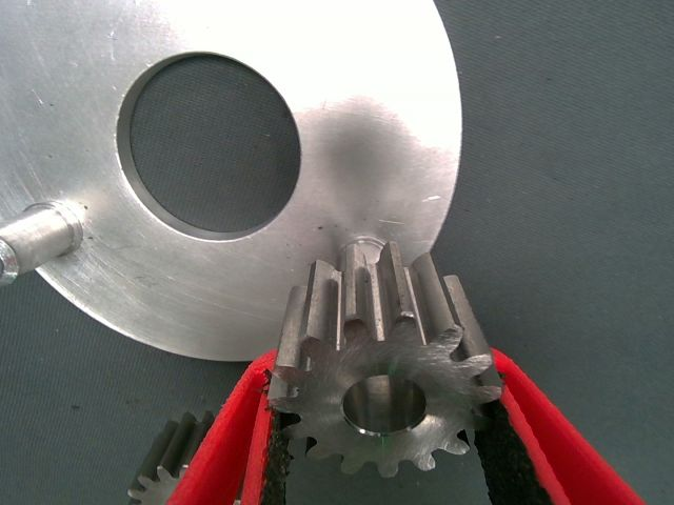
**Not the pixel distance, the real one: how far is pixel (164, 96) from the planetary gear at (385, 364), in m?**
0.088 m

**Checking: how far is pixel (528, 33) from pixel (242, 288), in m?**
0.102 m

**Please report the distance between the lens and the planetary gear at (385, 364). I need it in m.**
0.071 m

